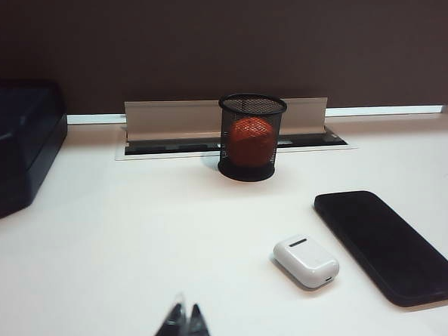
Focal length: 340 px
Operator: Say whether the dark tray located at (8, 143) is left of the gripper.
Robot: Yes.
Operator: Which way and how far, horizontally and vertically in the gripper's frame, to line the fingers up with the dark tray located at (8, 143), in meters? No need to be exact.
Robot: Move 0.21 meters left and 0.06 meters down.
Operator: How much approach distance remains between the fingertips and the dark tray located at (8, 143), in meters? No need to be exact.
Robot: Estimated 0.26 meters.
